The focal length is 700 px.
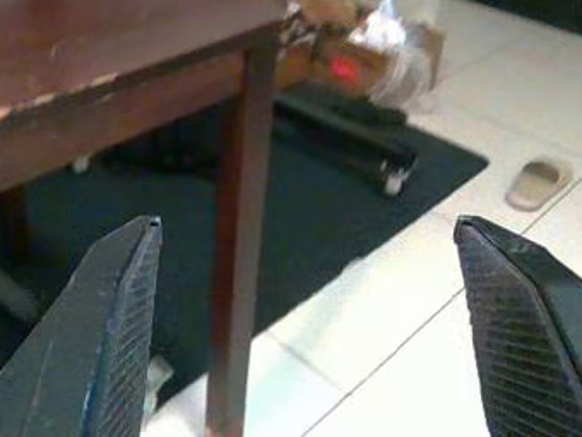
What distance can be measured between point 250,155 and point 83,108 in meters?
0.212

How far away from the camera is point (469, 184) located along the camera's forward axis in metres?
1.503

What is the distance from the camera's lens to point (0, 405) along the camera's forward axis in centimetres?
7.3

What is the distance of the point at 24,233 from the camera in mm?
1154

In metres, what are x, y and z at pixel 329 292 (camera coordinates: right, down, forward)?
(0.063, 0.121, 1.209)

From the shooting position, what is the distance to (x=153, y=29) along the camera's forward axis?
56.1 cm

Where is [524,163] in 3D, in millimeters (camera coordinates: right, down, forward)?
(516, -126, 1583)

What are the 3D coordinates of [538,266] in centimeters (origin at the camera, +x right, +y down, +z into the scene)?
(3.0, 0.6, 9.0)

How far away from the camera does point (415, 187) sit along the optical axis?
1471mm

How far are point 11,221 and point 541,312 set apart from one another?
3.785ft

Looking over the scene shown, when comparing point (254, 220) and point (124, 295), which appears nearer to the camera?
point (124, 295)

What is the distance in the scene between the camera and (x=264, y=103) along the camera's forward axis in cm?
64.2

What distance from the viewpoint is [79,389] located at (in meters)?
0.072

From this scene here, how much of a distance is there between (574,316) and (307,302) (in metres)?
1.105

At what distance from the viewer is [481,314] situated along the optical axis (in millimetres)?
101

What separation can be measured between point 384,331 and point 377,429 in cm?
18.5

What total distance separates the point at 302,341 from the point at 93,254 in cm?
102.2

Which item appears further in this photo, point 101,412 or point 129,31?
point 129,31

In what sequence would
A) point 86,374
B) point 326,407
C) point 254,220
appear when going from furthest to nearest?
point 326,407 → point 254,220 → point 86,374

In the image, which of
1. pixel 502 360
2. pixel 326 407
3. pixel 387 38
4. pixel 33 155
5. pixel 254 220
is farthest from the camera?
pixel 387 38

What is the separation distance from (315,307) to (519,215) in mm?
508

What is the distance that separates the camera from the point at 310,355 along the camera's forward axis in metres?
1.093

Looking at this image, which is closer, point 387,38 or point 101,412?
point 101,412
